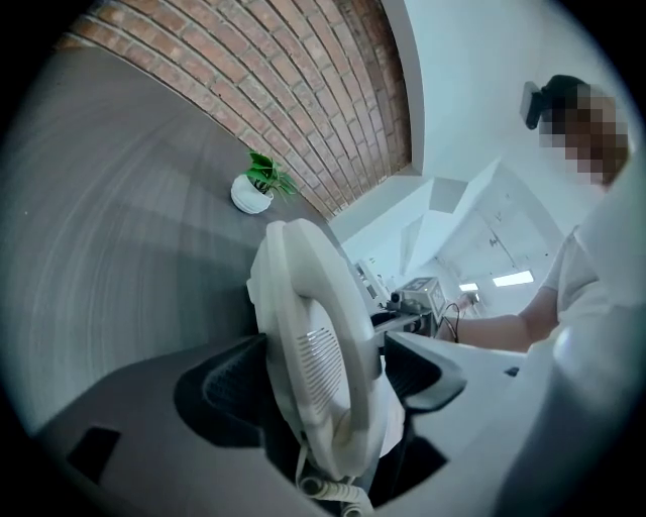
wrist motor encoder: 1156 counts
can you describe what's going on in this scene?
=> a white phone with a coiled cord sits right in front of the gripper, next to a grey wood-look surface with a small potted plant on it. there's a brick-patterned wall behind, and a person in a white top is off to the right. the room beyond has white walls and bright ceiling lights.
Quick check: how far is point (311, 126) from the desk telephone seen at (313, 333)? Round it.
=> 67 cm
Compared with point (408, 148), is point (311, 126) farther from the camera? (yes/no)
=> No
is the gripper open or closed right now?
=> open, fingers apart
Judge whether the desk telephone seen at (313, 333) lies more than 5 cm away from the camera. (yes/no)
=> Yes
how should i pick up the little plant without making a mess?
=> grip it gently by the pot and keep it upright so the leaves don't get crushed and nothing spills.
Determine whether point (457, 255) is located at a distance greater than 830 cm from the camera. (yes/no)
=> No
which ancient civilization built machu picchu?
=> the inca
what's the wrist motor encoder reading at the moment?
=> the wrist motor encoder reads 1156 counts.
